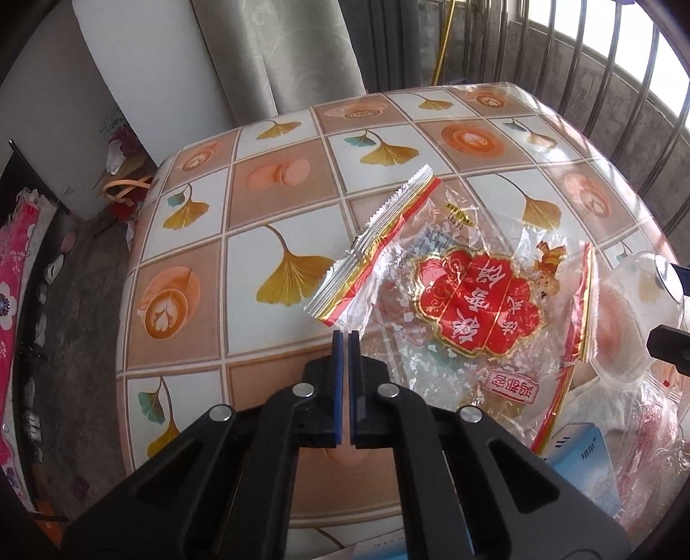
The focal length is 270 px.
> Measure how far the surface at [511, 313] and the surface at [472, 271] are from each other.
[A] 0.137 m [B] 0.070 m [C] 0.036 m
[C] 0.036 m
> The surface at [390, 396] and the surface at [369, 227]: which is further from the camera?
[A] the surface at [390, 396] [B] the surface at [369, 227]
[B] the surface at [369, 227]
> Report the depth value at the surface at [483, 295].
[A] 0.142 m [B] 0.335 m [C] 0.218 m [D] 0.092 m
[A] 0.142 m
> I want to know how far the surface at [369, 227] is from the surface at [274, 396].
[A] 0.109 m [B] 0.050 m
[A] 0.109 m
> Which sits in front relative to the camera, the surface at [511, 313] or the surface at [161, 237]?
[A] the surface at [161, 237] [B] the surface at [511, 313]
[B] the surface at [511, 313]
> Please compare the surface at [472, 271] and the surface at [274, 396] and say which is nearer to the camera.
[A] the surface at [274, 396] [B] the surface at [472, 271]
[A] the surface at [274, 396]
